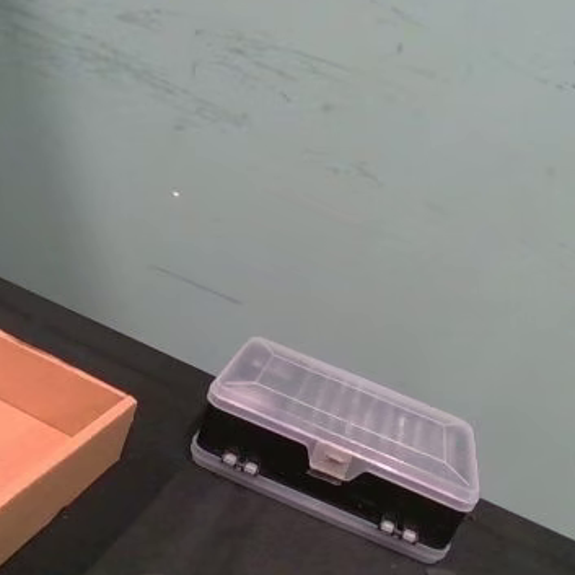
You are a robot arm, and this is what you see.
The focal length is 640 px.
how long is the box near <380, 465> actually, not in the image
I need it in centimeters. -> About 15.3 cm
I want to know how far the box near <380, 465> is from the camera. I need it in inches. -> About 13.5 in
